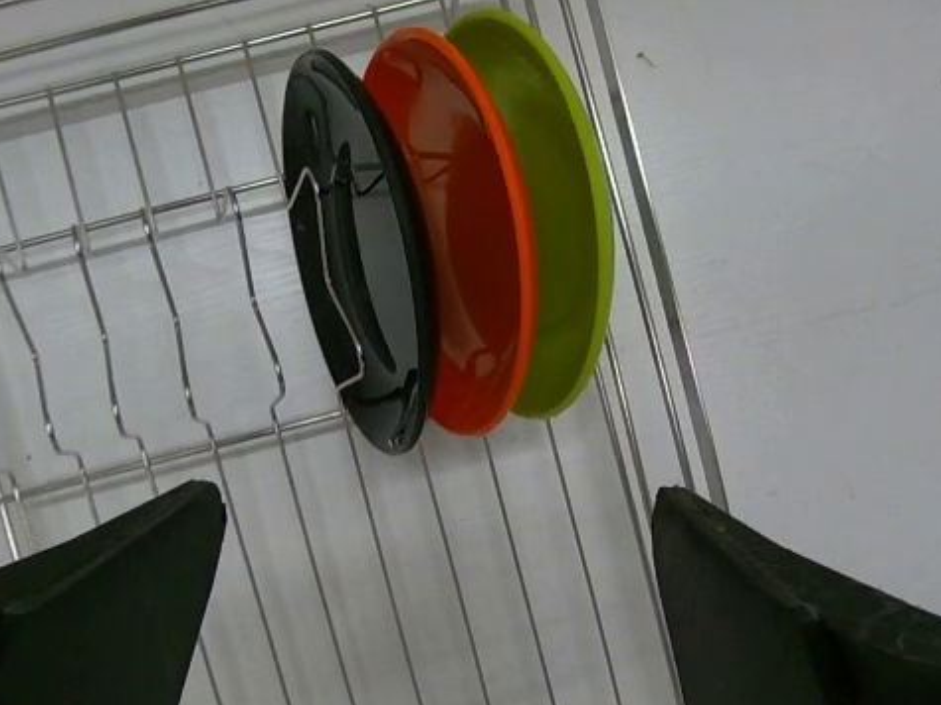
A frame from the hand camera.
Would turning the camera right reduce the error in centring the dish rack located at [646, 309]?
yes
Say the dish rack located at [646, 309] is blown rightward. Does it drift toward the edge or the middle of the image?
the edge
